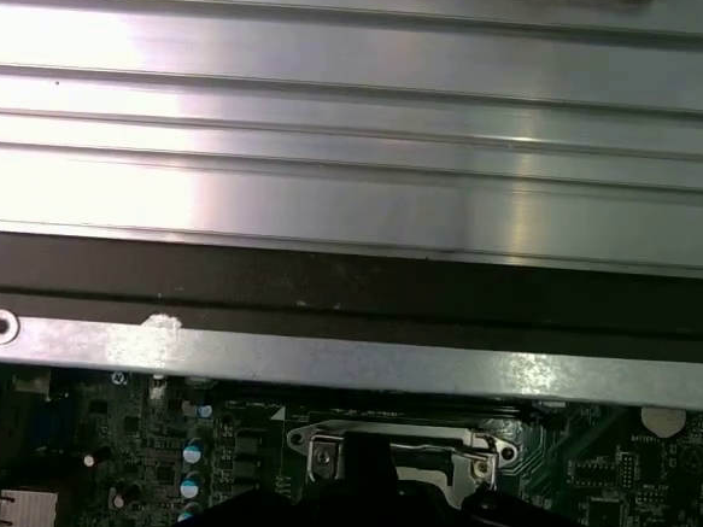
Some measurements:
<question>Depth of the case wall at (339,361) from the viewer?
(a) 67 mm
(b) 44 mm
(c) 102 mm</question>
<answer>a</answer>
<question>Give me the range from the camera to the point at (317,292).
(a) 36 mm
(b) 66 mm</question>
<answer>b</answer>
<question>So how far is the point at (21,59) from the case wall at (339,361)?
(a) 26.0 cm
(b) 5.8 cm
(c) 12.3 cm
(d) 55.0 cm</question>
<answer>a</answer>
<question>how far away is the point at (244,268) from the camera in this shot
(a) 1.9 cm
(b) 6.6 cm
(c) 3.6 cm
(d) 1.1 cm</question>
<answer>b</answer>
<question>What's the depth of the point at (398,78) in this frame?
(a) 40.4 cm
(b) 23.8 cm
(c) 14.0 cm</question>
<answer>b</answer>
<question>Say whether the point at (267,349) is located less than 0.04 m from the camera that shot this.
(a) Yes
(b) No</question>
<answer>b</answer>
